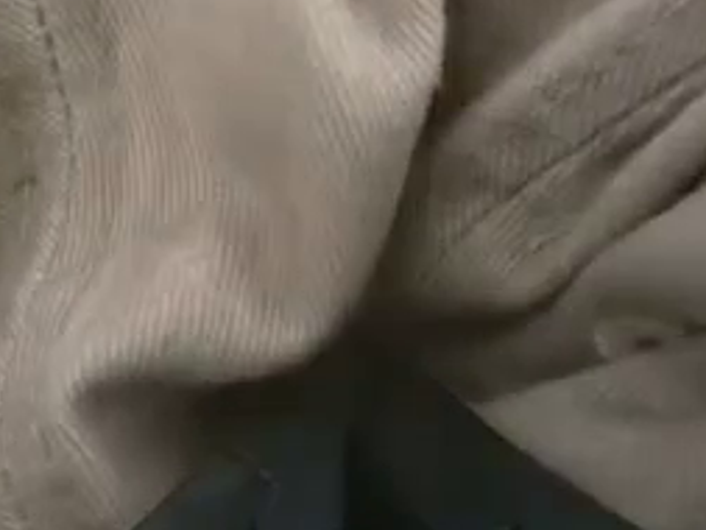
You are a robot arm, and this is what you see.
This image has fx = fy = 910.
Operator: Distance from the spot at column 481, row 115 to the tan hat at column 288, row 338? No need to be exact.
Robot: 3 cm
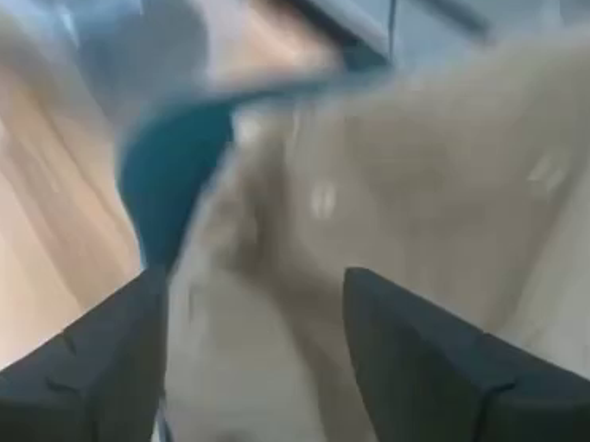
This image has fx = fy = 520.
Operator: Distance from the spot at column 54, row 286 to the spot at column 481, row 430?
a: 64 cm
b: 31 cm
c: 132 cm
Robot: b
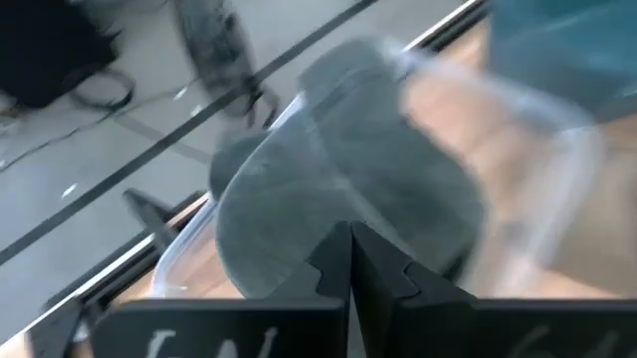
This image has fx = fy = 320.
Operator: Distance from the spot at column 456, row 135 to the spot at column 52, row 83?
a: 207 cm
b: 304 cm
Robot: a
